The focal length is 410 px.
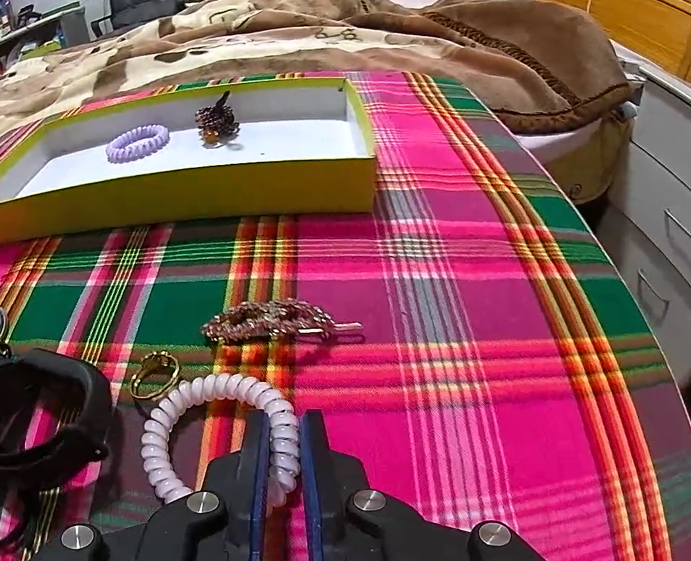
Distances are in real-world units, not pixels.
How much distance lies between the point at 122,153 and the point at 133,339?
18.2 cm

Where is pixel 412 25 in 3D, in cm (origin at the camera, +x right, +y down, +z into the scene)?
(19.6, -64.9, 87.6)

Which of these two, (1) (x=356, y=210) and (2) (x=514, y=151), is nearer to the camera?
(1) (x=356, y=210)

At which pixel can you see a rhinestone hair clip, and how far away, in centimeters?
(276, 320), 15.2 centimeters

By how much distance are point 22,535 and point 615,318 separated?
0.880 ft

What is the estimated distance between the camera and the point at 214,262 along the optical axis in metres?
0.185

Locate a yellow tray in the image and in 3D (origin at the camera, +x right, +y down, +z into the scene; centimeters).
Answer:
(178, 195), at (-8.6, -4.6, 19.6)

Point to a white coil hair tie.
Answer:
[216, 390]

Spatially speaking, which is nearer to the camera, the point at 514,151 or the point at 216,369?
the point at 216,369

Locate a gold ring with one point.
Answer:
(154, 370)

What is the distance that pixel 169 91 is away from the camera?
1.307 ft

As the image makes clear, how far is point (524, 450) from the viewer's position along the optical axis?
124 millimetres

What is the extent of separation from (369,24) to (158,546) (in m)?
1.210

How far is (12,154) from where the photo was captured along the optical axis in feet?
0.788

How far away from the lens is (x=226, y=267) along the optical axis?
0.183m

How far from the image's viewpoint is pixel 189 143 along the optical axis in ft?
0.915

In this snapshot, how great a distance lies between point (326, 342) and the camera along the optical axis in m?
0.154

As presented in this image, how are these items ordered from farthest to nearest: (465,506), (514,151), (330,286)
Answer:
1. (514,151)
2. (330,286)
3. (465,506)

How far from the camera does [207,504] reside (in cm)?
6.7

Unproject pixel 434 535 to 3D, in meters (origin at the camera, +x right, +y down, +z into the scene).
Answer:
(0.019, 0.048, 0.066)

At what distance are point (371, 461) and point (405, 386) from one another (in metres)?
0.031
